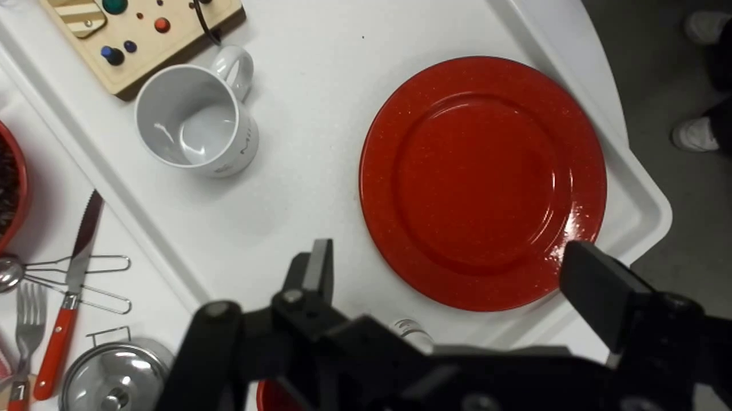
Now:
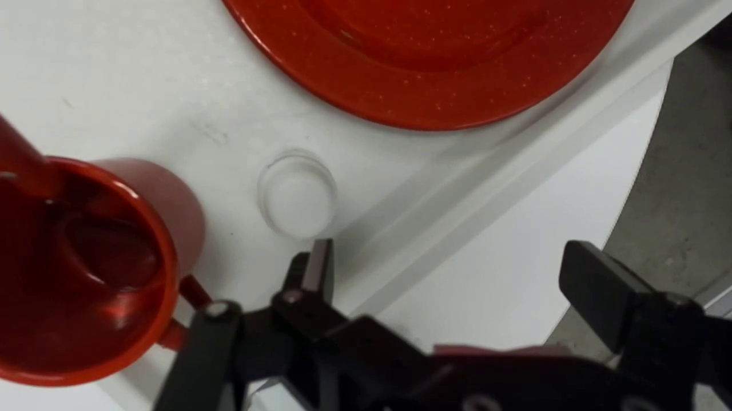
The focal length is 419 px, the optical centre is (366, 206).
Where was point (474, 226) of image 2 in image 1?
hidden
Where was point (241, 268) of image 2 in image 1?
hidden
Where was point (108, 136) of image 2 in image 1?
hidden
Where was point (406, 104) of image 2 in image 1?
[470, 296]
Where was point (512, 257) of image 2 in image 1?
hidden
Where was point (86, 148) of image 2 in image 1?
hidden
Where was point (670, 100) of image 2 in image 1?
[678, 222]
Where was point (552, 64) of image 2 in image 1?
[552, 272]
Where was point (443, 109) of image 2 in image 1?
[491, 299]
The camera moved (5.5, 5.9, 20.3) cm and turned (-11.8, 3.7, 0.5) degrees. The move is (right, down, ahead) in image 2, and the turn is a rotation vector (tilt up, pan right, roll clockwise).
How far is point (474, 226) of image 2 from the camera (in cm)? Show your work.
Same point in image 1: hidden, so can't triangulate
Depth by eye ≈ 27.3 cm
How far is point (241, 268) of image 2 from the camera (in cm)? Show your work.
Same point in image 1: hidden, so can't triangulate
Depth by eye ≈ 25.5 cm
